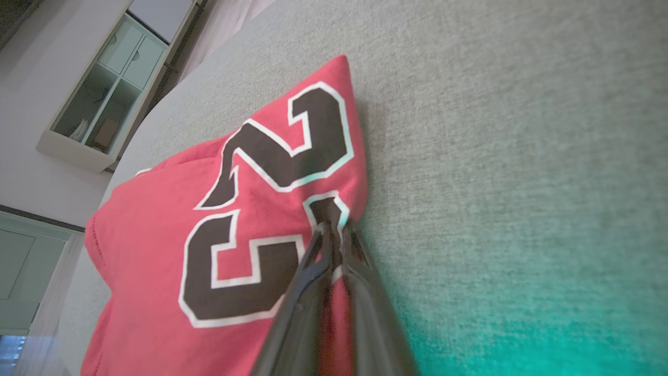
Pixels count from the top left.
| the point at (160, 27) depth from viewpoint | 72.8 inches |
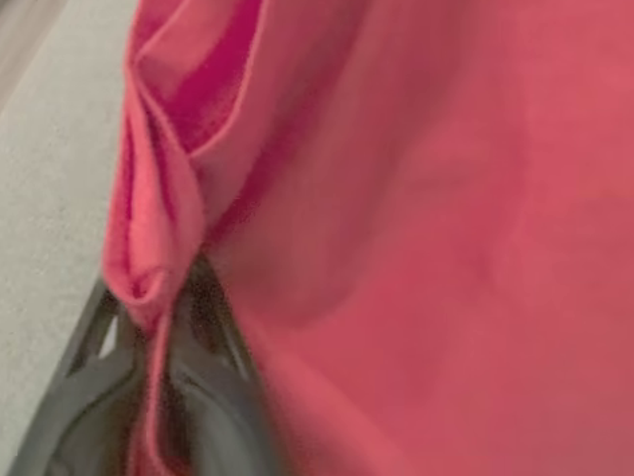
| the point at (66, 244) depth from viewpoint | 11.7 inches |
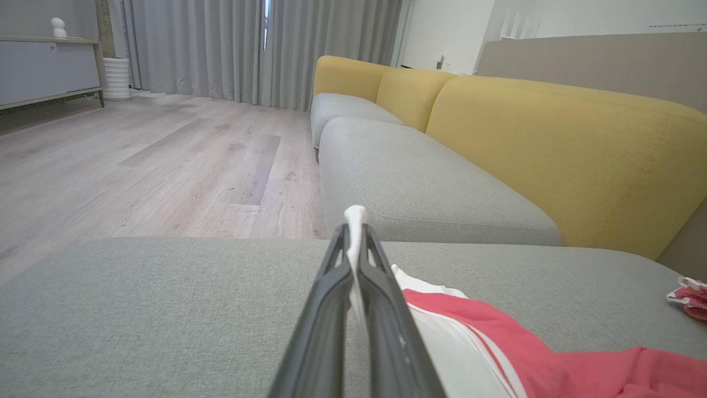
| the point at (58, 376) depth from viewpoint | 6.9 inches |
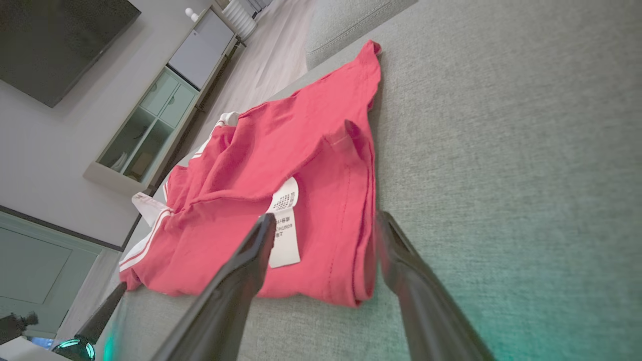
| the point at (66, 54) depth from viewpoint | 67.2 inches |
